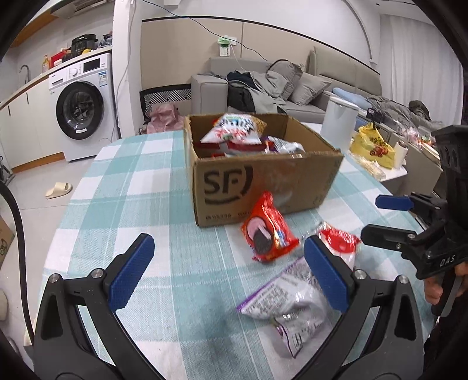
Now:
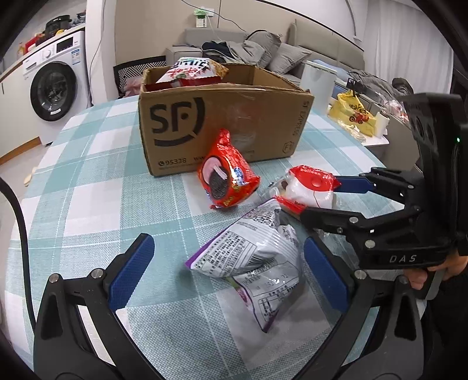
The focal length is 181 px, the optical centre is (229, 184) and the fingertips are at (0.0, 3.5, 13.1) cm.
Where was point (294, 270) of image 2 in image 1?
[322, 313]
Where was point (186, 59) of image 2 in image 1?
[231, 118]
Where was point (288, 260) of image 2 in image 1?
[318, 306]
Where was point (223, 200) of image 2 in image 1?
[265, 255]
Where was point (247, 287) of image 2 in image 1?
[284, 326]
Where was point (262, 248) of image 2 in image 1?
[301, 299]
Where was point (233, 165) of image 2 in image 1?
[276, 227]
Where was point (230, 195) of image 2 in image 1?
[272, 252]
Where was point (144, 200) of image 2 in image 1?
[192, 249]
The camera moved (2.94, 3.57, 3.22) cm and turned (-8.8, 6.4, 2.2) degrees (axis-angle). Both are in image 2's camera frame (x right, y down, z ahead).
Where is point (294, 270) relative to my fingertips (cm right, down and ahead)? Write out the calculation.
Same point in image 1: (322, 313)
Lens distortion: too large to triangulate
Estimated depth ≈ 12.4 cm
Right of the camera ≈ 5.1 cm
Down from the camera ≈ 6.8 cm
Offset = (right, down, depth) - fingertips = (5.1, 6.8, 12.4) - (0.0, 3.5, 13.1) = (5.1, 3.3, -0.7) cm
Would the fingertips close on that exact spot? no
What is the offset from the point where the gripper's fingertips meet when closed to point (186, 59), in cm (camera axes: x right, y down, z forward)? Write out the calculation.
Same point in image 1: (231, 118)
Lens distortion: too large to triangulate
Estimated depth ≈ 21.3 cm
Right of the camera ≈ -6.4 cm
Down from the camera ≈ -18.2 cm
Offset = (right, down, depth) - fingertips = (-6.4, -18.2, 21.3) - (0.0, 3.5, 13.1) = (-6.4, -21.7, 8.2) cm
Would the fingertips close on that exact spot? no
